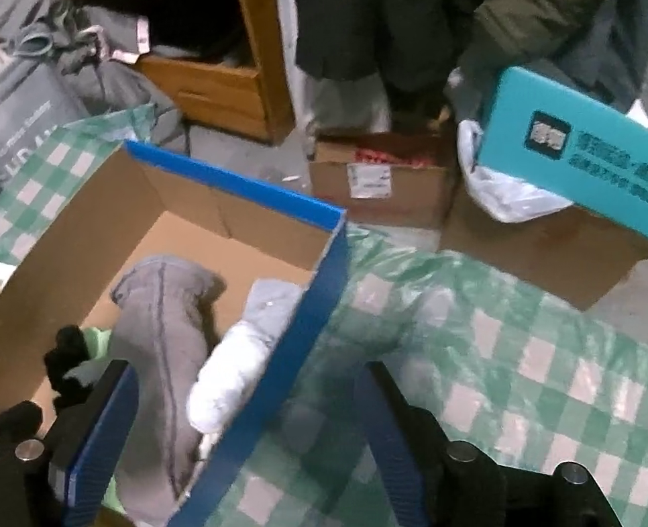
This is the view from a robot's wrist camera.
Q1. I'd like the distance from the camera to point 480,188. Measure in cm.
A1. 49.3 cm

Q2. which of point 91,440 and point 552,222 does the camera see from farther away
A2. point 552,222

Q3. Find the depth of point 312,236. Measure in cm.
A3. 32.1 cm

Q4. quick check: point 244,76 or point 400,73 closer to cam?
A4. point 400,73

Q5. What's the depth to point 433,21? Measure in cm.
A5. 44.8 cm

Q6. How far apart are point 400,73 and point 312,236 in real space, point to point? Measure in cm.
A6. 32.9 cm

